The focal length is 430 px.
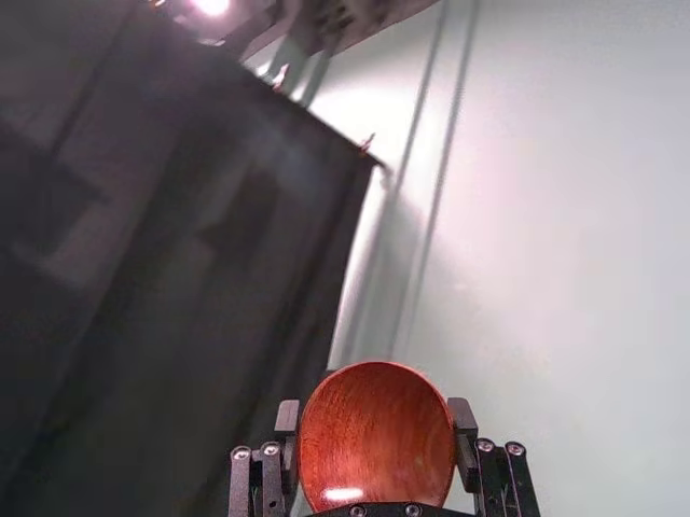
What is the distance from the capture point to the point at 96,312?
29.46 inches

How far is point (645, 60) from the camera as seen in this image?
89.3cm

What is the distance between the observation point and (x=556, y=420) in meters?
0.663

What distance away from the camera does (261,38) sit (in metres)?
2.450

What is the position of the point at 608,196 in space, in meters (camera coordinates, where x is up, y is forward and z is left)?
(0.118, 0.790, -0.496)

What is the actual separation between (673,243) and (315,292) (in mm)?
698

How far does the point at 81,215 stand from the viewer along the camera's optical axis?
0.758 m

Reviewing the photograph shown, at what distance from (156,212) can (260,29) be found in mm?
2091

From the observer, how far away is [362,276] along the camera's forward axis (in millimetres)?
1092

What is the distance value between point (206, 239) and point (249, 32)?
206.7cm

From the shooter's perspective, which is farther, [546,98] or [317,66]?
[317,66]

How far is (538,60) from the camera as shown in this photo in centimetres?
109.7

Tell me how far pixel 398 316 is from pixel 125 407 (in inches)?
22.41

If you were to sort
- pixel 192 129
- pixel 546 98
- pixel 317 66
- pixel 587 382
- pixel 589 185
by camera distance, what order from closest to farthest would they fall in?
pixel 587 382 → pixel 589 185 → pixel 192 129 → pixel 546 98 → pixel 317 66

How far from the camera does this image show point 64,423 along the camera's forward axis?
695 mm

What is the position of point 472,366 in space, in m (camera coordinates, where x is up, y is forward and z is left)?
(-0.200, 0.791, -0.240)

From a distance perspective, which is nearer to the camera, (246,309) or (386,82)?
(246,309)

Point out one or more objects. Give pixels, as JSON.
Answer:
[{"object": "bowl", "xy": [375, 435]}]
